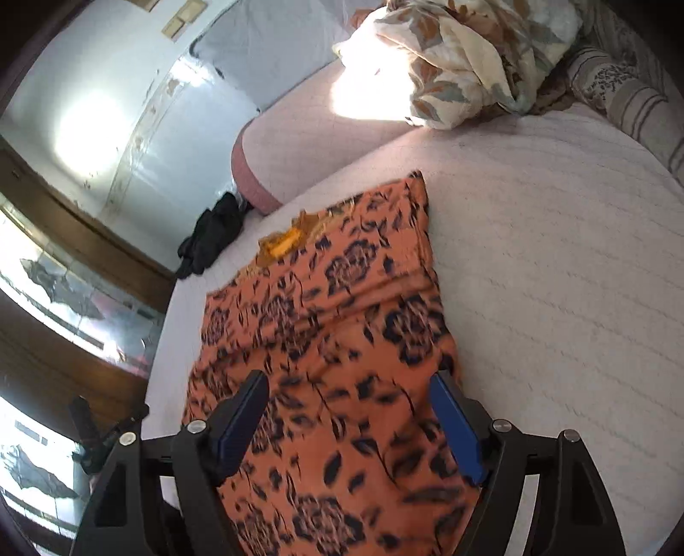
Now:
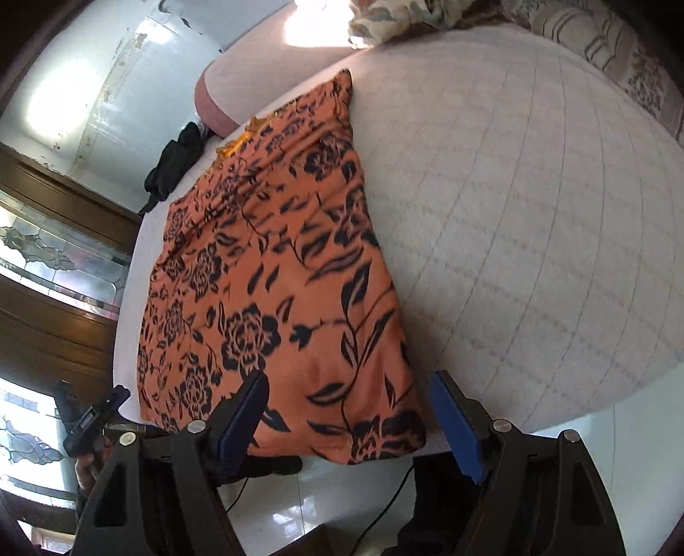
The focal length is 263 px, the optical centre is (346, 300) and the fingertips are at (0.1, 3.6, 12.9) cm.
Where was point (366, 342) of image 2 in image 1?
out of view
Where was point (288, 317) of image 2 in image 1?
[375, 525]
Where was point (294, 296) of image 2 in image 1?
[383, 509]
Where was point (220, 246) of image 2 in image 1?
[281, 406]
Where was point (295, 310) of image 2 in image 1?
[383, 521]
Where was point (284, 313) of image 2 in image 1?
[370, 519]
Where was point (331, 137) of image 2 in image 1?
[419, 305]
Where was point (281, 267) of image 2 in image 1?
[367, 474]
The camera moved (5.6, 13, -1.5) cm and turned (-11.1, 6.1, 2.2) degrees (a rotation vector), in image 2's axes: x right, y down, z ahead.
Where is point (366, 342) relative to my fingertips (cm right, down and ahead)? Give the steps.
Match in image 1: out of view, so can't triangulate
Estimated depth ≈ 16.1 cm
Right of the camera = (x − centre x) × depth ÷ focal length = (366 − 346) × 16.1 ÷ 263 = 1.2 cm
Down from the camera = (y − centre y) × depth ÷ focal length = (342 − 300) × 16.1 ÷ 263 = 2.6 cm
Offset = (right, down, depth) − fingertips = (1.2, 2.6, 16.1) − (0.1, 3.6, 12.9) = (1.1, -1.0, 3.2) cm
Would closing now pinch that exact spot? no
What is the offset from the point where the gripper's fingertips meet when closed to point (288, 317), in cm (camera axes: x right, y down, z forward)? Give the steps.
Match in image 1: (375, 525)
Lens distortion: too large to triangulate
Estimated depth ≈ 19.8 cm
Right of the camera = (x − centre x) × depth ÷ focal length = (288 − 346) × 19.8 ÷ 263 = -4.4 cm
Down from the camera = (y − centre y) × depth ÷ focal length = (317 − 300) × 19.8 ÷ 263 = 1.3 cm
Offset = (right, down, depth) − fingertips = (-4.4, 1.3, 19.8) − (0.1, 3.6, 12.9) = (-4.5, -2.3, 6.9) cm
Would closing now pinch that exact spot? no
